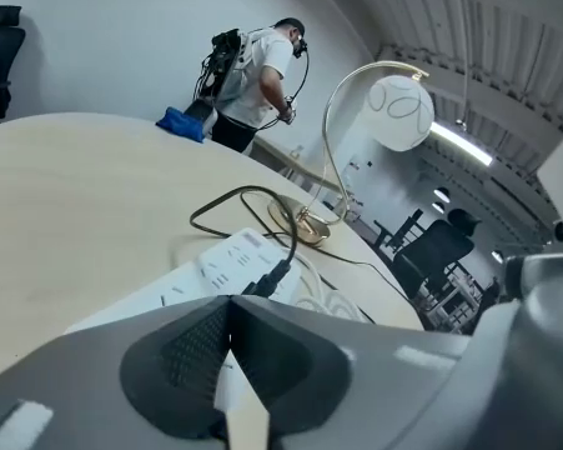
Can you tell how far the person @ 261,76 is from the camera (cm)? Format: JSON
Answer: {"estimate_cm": 79}
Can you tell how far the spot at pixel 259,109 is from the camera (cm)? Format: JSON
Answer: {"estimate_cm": 97}
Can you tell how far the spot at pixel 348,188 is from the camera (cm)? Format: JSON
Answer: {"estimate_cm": 381}
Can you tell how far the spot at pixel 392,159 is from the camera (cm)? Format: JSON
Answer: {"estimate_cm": 456}
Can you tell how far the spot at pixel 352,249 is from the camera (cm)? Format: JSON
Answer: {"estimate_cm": 51}
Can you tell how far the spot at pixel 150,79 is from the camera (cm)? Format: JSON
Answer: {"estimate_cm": 96}
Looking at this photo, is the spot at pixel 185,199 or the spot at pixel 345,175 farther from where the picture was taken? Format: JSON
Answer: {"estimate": "spot at pixel 345,175"}
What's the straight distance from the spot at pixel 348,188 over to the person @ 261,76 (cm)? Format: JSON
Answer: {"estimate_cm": 335}
